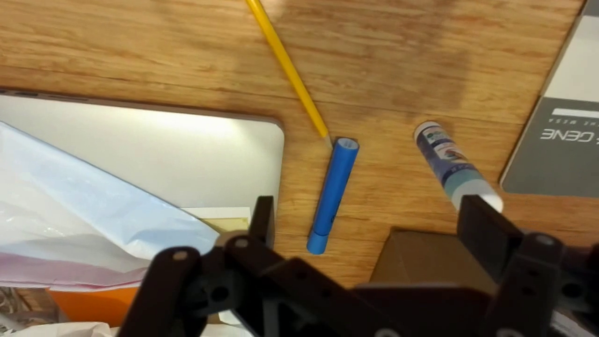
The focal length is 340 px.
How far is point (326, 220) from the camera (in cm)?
29.8
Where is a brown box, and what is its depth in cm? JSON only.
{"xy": [430, 257], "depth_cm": 29.8}
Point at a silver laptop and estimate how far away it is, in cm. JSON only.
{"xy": [187, 141], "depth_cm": 25.4}
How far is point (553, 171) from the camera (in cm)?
28.8
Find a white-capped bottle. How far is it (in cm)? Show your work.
Position in the image: (453, 164)
Edge pixels: (441, 184), (468, 162)
Apparent size = sqrt((468 - 441)^2 + (184 - 162)^2) = 35 px
True size: about 2.1 cm
Depth = focal length * true size / apparent size = 340 * 2.1 / 35 = 20.4 cm
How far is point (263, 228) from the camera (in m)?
0.127
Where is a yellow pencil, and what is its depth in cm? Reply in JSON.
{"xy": [295, 75], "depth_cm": 23.7}
